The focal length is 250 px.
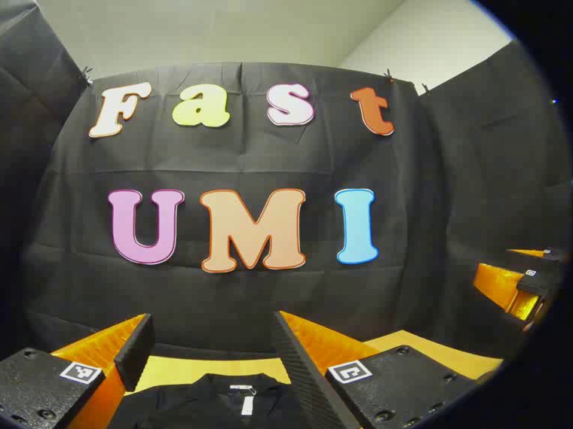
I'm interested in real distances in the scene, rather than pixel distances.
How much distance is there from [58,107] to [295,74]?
105.3 centimetres

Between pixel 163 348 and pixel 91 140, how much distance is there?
3.202 feet

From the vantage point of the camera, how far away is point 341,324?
2.443ft

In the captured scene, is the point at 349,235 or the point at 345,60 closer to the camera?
the point at 349,235

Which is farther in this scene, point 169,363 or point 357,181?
point 357,181

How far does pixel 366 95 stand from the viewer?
0.886m

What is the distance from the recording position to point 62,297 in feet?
1.762

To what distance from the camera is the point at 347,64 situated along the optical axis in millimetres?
1733

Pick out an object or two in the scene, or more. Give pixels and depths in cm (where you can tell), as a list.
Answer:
- table [185,372]: 47.1 cm
- black wall [246,153]: 78.3 cm
- garment [216,421]
- small white tag [248,403]

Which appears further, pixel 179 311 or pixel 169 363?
pixel 179 311

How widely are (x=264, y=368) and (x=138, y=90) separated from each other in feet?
4.233

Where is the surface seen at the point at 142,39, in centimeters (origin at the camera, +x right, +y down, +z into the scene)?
(-105.0, -169.1, 118.8)

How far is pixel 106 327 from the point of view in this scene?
574 millimetres

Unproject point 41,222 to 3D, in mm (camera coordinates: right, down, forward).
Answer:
(-922, 57, 554)

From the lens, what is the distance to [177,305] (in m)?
0.653

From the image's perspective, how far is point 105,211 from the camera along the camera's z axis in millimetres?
661

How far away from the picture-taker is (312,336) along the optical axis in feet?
0.391

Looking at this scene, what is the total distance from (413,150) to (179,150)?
89.5cm
